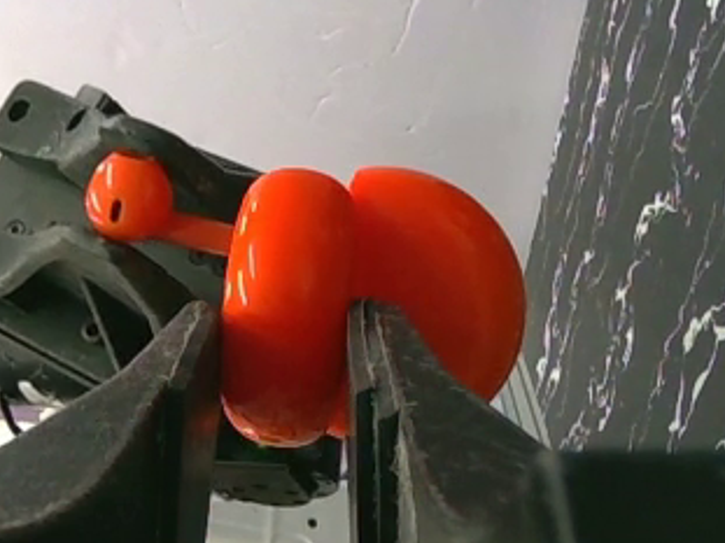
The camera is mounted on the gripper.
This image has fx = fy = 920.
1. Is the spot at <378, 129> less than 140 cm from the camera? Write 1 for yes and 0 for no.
1
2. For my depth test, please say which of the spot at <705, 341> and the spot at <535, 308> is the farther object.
Between the spot at <705, 341> and the spot at <535, 308>, the greater distance from the camera belongs to the spot at <535, 308>.
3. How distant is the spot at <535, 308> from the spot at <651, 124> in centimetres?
The real-world distance between the spot at <651, 124> and the spot at <535, 308> is approximately 25.8 cm.
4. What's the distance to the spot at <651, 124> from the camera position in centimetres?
In this image, the depth of the spot at <651, 124> is roughly 56.9 cm.
